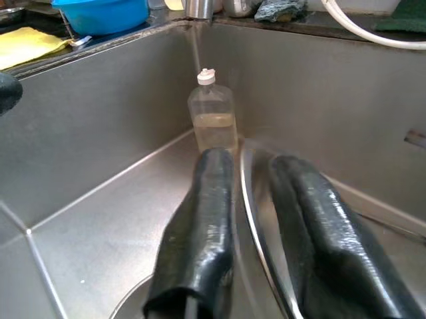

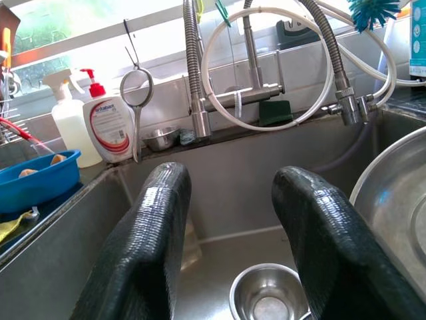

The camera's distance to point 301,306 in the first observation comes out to 6.8 centimetres.
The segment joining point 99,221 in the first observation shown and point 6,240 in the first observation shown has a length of 13.1 centimetres.
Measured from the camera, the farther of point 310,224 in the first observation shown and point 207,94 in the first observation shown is point 207,94 in the first observation shown.
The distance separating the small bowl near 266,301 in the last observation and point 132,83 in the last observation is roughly 46.6 centimetres.
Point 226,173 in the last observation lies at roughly 52.8 centimetres from the camera.
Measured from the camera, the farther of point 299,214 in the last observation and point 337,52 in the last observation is point 337,52 in the last observation.
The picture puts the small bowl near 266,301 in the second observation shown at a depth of 39.7 centimetres.
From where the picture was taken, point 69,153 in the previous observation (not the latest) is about 41.3 centimetres away.
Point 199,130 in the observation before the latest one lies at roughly 47.3 centimetres from the camera.
